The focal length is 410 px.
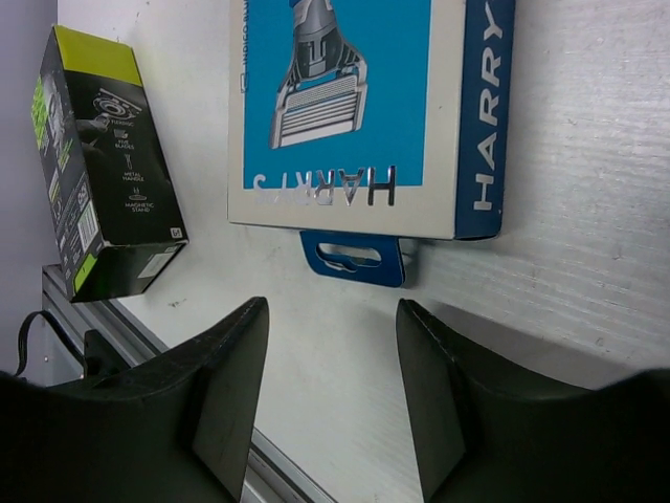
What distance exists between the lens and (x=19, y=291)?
55.2 cm

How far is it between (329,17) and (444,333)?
4.45 inches

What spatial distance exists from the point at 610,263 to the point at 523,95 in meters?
0.058

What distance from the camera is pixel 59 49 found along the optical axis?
28.7 centimetres

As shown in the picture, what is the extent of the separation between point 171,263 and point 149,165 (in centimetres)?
7.3

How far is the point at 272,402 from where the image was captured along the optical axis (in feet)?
0.757

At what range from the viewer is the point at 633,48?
0.363 feet

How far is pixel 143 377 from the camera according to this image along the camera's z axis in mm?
76

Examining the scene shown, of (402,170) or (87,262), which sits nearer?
(402,170)

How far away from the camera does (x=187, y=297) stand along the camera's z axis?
0.292 meters

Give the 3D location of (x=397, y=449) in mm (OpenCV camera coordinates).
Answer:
(27, 84, 173)

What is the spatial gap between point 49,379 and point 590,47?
72.6 centimetres

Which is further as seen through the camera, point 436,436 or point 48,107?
point 48,107

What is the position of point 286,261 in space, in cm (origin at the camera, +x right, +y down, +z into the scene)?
(-2.4, 0.6, 21.6)

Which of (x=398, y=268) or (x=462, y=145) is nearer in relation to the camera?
(x=462, y=145)

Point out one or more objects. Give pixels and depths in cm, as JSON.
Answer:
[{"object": "black-and-lime pack", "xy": [99, 167], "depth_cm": 26.6}, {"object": "blue-and-white razor pack", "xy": [356, 115], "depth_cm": 13.6}]

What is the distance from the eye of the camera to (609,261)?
0.117 meters

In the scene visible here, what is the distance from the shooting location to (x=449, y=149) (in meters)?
0.114
